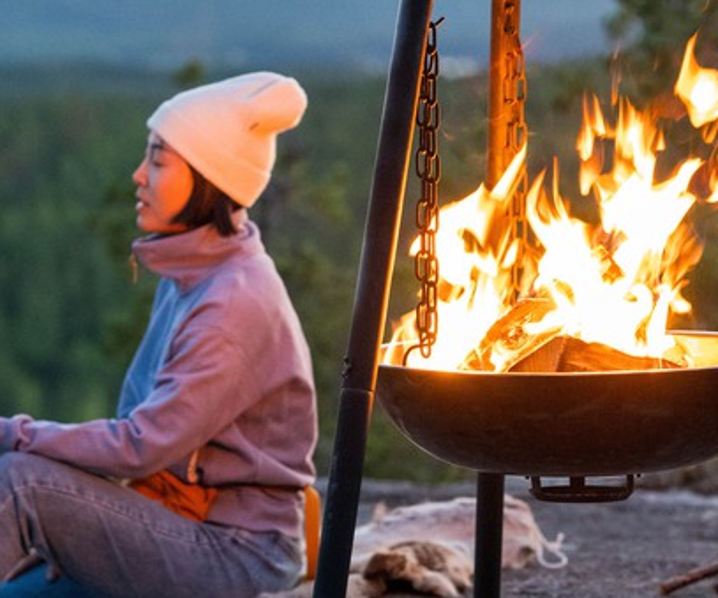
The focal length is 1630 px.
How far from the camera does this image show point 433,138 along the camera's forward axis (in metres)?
2.83

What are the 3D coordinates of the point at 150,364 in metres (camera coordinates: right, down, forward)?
(-0.50, 0.16, 3.95)

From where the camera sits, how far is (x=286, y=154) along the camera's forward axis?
15103 mm

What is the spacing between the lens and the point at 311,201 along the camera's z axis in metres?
15.2

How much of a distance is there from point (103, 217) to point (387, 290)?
1209cm

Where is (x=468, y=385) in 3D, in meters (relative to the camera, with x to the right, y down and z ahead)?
(0.18, 0.15, 2.76)

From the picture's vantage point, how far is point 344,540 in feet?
8.83

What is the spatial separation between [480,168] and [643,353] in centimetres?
721

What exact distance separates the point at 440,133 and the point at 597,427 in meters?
0.72

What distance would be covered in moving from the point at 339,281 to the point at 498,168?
1399cm

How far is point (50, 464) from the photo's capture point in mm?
3620

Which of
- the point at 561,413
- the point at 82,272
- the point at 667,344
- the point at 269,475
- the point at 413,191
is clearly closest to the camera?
the point at 561,413

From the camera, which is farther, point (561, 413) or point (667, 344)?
point (667, 344)

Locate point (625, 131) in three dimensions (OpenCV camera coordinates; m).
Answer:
(0.55, -0.35, 3.39)

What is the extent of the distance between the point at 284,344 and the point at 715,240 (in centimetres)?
729

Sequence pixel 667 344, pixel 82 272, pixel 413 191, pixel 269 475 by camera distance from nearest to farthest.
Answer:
pixel 667 344 < pixel 269 475 < pixel 413 191 < pixel 82 272

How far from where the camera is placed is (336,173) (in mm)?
15119

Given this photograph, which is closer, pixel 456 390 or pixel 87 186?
pixel 456 390

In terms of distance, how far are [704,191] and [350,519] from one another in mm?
1206

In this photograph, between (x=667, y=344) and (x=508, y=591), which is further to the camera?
(x=508, y=591)

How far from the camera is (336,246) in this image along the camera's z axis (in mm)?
44760

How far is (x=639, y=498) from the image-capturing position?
259 inches

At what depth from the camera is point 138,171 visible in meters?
3.86
